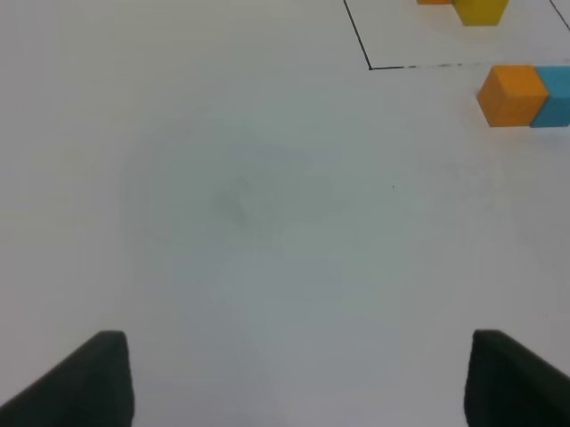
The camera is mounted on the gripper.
Can you see whether point (116, 291) or point (64, 129) is farther from the camera? Return JSON.
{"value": "point (64, 129)"}
10 in: is point (150, 198) farther than that from the camera? Return JSON.
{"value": true}
How much distance separates the camera from point (451, 87)? [inches] No need to be exact. Return JSON.
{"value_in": 21}
Need depth of point (31, 212) from the camera. [inches] No need to be exact. Return JSON.
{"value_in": 16}
What's the range from the camera to point (35, 353)? [inches] No need to be exact. Return JSON.
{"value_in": 13}
